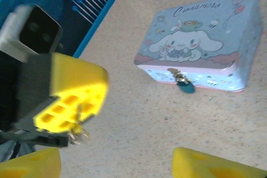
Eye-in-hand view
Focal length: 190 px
Compute the lateral displacement of the padlock seen at [185, 87] from the center of the fingertips.
Just about 0.123 m to the right.

What advance is still needed to bring the fingertips level with the key seen at [78, 136]?
0.044 m from the fingertips.

What's the move from fingertips to the pale blue cartoon tin box seen at [197, 40], per gripper axis?
You'd move 0.126 m to the right, 0.007 m up and 0.223 m forward.

Is the key seen at [78, 136] positioned to the left or right of the gripper in this frame?
That's left.

gripper pushed 0.1 m where it points... still short of the padlock seen at [185, 87]? Write 1 for yes and 0 for no.
1

